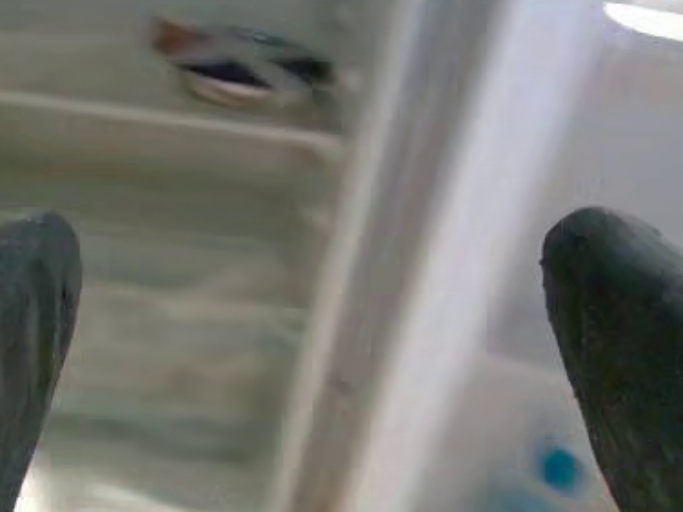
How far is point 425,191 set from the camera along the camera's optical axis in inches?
19.26

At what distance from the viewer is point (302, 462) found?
0.613m

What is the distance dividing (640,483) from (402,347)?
450 mm

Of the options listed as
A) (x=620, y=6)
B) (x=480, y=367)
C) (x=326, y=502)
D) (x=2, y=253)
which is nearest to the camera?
(x=2, y=253)

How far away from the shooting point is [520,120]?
404 millimetres

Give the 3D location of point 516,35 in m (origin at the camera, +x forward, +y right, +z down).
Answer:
(0.409, 0.095, -0.121)

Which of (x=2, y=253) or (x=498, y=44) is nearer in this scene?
(x=2, y=253)

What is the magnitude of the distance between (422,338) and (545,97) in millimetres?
192

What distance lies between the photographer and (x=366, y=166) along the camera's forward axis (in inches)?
18.45

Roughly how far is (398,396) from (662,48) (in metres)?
0.291

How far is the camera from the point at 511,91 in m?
0.413

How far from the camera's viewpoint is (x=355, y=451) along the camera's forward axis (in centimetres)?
60.2

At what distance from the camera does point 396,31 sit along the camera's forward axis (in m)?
0.423

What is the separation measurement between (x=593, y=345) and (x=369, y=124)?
0.372 m

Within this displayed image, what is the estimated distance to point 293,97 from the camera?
0.604m

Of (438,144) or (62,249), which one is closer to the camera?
(62,249)

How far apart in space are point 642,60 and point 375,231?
0.201 meters

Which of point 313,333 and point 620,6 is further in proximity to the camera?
point 313,333

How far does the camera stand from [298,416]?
1.915 feet

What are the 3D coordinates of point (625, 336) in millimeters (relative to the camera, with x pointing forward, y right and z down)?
(85, 31, 9)

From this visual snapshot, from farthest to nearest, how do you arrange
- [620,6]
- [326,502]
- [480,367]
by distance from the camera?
[326,502], [480,367], [620,6]

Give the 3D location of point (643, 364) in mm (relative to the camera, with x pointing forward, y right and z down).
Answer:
(82, 31, 11)

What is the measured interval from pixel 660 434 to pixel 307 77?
1.921 feet
